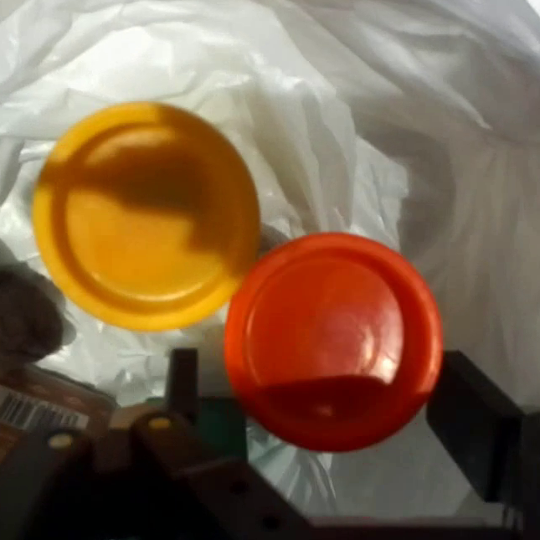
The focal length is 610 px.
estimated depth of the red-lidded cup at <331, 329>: 14.7 cm
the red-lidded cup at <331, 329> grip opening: 5.1 cm
